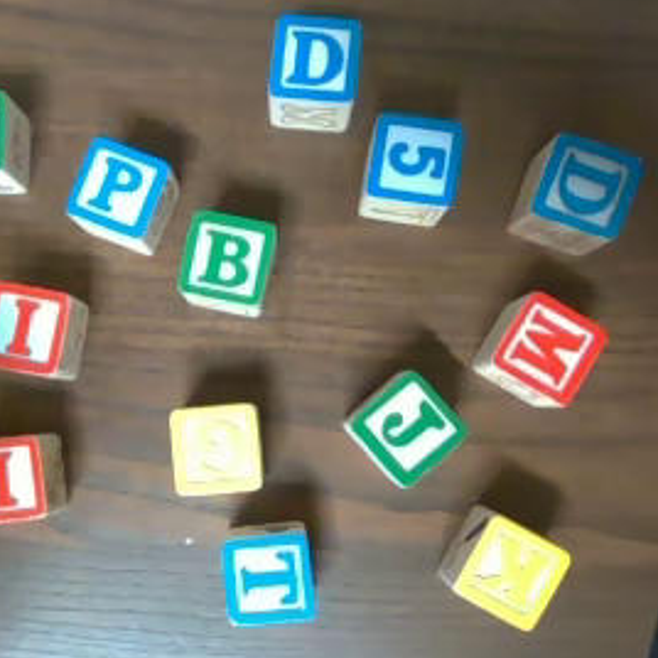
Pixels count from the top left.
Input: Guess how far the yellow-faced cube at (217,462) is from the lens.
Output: 27.9 centimetres
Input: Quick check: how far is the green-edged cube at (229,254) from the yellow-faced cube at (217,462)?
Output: 7.3 centimetres
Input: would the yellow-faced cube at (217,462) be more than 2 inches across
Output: no
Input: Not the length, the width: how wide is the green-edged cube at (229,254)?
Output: 3.0 centimetres
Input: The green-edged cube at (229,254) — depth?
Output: 27.9 centimetres
